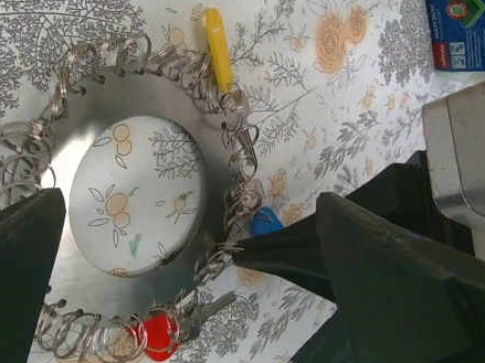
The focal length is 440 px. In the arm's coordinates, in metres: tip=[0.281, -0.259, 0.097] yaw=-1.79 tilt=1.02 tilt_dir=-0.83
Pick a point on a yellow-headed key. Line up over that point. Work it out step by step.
Yellow-headed key: at (214, 22)
Spot straight below the gripper: (77, 173)
Error right in the image ~ 0.081 m
Error up in the image ~ 0.079 m
Image right, in the arm's axes = (cos(yaw), sin(yaw)) = (cos(-1.79), sin(-1.79)) = (-0.217, -0.976)
Image up, in the arm's axes = (-sin(yaw), cos(yaw)) = (0.976, -0.217)
Move = error right * image right + error up * image up = 0.081 * (-0.217, -0.976) + 0.079 * (0.976, -0.217) = (0.060, -0.096) m
Target = tip + move = (0.281, -0.259) + (0.060, -0.096) = (0.341, -0.355) m
Length of the move = sqrt(0.060**2 + (-0.096)**2) = 0.113 m
Lined up to begin with (within 0.02 m)? 0.113 >= 0.02, so no
